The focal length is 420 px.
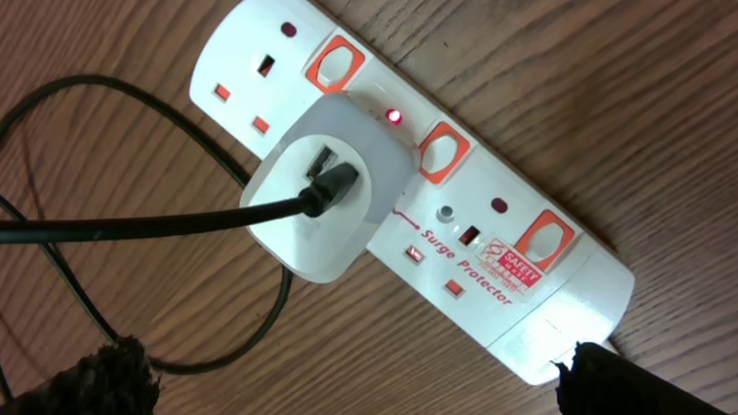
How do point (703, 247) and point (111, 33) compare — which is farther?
point (111, 33)

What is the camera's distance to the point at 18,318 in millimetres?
300

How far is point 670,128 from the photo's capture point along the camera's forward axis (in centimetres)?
16.6

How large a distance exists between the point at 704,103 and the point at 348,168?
0.140 m

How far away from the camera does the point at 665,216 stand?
0.175 meters

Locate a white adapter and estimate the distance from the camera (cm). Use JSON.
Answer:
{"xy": [300, 245], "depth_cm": 15.5}

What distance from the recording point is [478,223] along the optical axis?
0.170 meters

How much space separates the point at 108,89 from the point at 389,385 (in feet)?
0.736

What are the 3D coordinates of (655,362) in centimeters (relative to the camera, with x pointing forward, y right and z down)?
(19.4, 13.2, 7.2)

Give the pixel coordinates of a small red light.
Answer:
(392, 113)

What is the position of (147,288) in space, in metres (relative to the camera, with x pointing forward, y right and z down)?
(0.261, -0.138, 0.050)

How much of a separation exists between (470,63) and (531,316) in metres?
0.109

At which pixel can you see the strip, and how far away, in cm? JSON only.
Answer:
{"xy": [526, 268], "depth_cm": 16.9}

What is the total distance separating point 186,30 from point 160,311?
0.168 meters

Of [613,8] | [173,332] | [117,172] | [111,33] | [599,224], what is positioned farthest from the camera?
[173,332]

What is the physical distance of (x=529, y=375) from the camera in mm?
182

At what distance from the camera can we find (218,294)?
0.248 metres

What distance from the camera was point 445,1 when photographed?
17.4cm

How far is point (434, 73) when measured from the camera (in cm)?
18.3
